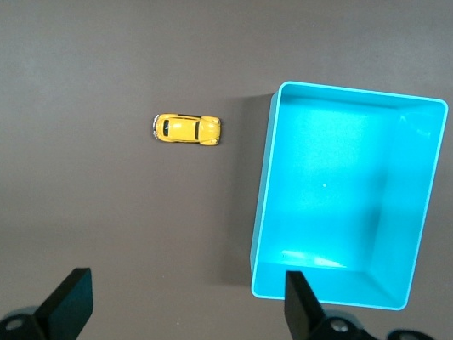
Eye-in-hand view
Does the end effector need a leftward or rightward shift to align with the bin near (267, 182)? right
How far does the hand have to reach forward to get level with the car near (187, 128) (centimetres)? 37.4
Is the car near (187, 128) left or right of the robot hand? left
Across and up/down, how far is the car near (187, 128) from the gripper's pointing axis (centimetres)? left 2.8; up 6.3
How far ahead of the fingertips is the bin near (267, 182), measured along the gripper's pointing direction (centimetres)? 30.5
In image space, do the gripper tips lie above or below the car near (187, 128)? below
